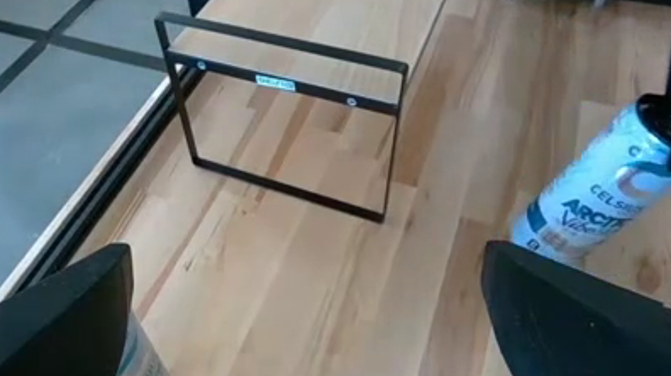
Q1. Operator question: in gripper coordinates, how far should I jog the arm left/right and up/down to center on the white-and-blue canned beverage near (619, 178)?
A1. 21.9 cm right and 6.5 cm down

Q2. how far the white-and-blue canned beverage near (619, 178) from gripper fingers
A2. about 32.6 cm

